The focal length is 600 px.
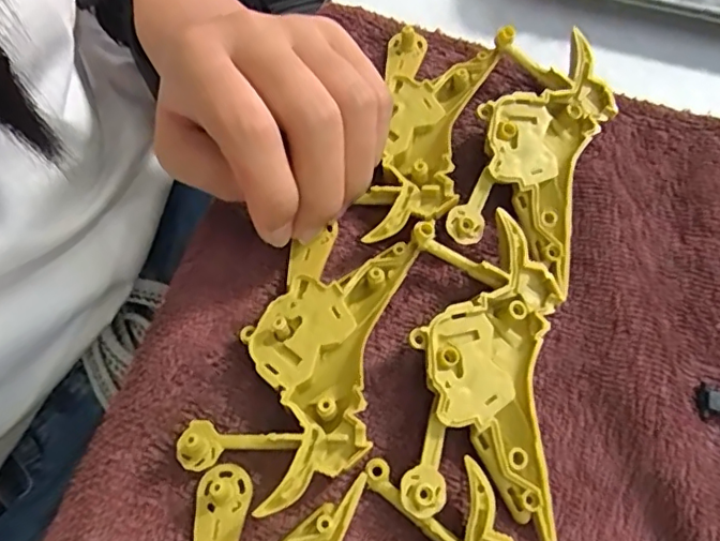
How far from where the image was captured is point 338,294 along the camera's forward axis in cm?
20.5

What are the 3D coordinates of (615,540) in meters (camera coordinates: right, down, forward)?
(0.076, 0.081, 0.182)

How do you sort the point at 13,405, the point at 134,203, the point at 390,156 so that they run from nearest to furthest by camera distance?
the point at 390,156, the point at 13,405, the point at 134,203

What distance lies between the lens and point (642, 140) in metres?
0.24

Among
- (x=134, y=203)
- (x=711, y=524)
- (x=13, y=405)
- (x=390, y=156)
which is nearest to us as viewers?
(x=711, y=524)

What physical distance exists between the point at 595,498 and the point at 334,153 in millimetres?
133

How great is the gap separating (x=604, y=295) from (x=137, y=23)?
22.8 cm

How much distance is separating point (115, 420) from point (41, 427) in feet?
0.53

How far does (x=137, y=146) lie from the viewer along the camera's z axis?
0.33 meters

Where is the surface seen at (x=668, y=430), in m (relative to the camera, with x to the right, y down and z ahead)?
(0.096, 0.050, 0.188)

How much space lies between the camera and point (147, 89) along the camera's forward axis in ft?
1.14

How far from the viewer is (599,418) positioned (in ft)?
0.65

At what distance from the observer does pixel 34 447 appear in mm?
328

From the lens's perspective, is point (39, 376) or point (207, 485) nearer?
point (207, 485)

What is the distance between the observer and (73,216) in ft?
0.93

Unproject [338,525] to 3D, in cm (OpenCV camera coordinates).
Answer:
(-0.6, 7.3, 17.6)

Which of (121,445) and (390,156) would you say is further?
(390,156)

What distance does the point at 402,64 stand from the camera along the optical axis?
0.25 metres

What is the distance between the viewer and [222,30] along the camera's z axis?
7.52 inches

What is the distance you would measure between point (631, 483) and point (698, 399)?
0.04 m

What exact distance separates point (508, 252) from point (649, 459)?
3.09 inches

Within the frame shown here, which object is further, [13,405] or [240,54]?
[13,405]

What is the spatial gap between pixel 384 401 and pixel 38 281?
15.9 cm
